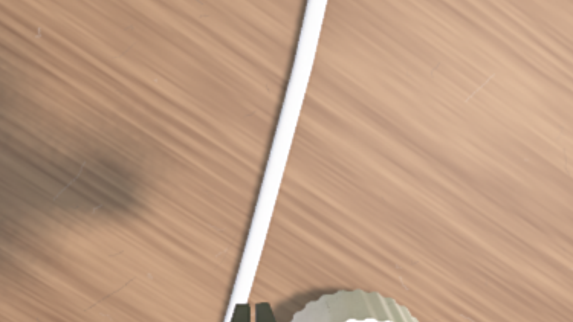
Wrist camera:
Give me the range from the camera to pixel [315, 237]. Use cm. Looks like 18.6 cm.
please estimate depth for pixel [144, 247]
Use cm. 18.4 cm, roughly.
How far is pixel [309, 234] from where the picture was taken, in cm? Maybe 18.6 cm.
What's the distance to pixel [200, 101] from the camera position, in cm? About 17.5 cm from the camera.
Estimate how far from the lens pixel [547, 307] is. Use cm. Somewhere near 19.5 cm.
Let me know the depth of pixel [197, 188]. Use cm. The camera is 18.1 cm from pixel [197, 188].
